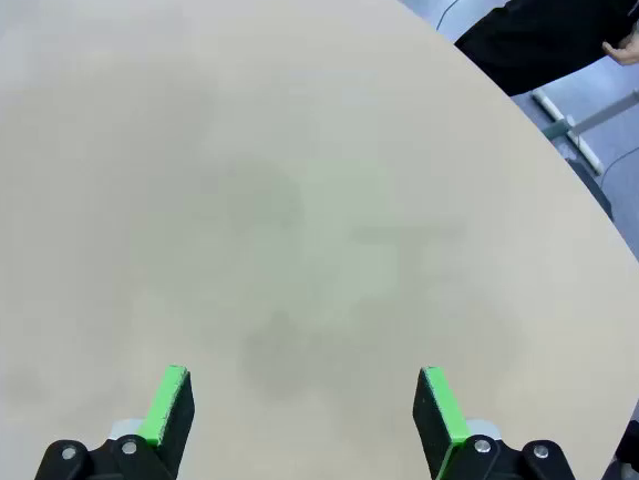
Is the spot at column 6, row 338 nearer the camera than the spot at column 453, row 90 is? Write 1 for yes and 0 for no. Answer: 1
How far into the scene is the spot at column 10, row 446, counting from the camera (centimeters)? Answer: 19.5 centimetres.
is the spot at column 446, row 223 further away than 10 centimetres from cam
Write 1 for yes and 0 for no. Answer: 1
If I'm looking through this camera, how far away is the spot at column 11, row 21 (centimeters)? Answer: 24.8 centimetres.
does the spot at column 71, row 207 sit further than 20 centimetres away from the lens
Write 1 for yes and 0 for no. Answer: 1
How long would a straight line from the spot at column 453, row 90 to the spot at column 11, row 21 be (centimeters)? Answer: 41.4 centimetres.
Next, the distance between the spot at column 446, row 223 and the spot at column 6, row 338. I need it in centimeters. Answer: 33.8 centimetres.
